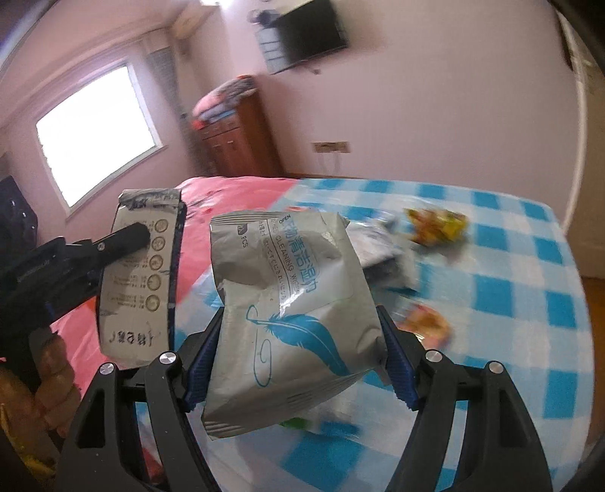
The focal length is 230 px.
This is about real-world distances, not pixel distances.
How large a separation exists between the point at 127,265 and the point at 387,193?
429 mm

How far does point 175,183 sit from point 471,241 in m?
2.99

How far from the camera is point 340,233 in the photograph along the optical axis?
11.7 cm

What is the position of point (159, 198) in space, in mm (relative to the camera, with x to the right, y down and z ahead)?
(-112, -41, 152)

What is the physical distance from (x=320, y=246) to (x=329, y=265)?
0.035 feet

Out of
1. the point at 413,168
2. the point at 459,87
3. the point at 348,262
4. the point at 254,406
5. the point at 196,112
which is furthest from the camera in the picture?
the point at 196,112

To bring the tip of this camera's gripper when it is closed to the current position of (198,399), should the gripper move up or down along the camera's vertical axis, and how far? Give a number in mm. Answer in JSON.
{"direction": "down", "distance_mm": 17}

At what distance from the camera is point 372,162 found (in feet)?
5.12

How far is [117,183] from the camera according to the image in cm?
194.9

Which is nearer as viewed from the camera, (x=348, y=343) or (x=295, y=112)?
(x=348, y=343)

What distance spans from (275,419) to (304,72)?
188.7cm

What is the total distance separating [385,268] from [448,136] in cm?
130.1

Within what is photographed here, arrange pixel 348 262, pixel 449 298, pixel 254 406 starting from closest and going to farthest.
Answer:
pixel 254 406, pixel 348 262, pixel 449 298

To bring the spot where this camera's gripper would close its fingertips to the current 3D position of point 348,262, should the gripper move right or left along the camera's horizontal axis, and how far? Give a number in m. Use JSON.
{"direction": "right", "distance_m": 0.019}

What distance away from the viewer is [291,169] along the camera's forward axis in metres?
2.21

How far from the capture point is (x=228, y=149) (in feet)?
7.02

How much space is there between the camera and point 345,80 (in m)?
1.23

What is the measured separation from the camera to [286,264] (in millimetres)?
112

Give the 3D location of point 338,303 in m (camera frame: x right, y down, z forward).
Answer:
(0.014, 0.021, 0.092)

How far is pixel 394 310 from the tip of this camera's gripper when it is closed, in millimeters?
151

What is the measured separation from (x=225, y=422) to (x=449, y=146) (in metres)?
1.51

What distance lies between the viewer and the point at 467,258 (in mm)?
257

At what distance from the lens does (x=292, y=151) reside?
6.621ft

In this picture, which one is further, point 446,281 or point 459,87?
point 459,87

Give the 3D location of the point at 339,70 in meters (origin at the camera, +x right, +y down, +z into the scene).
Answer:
(0.229, -1.187, 1.193)

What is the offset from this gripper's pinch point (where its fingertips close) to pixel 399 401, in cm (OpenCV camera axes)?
(8.3, 9.8, 3.4)

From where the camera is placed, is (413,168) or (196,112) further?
(196,112)
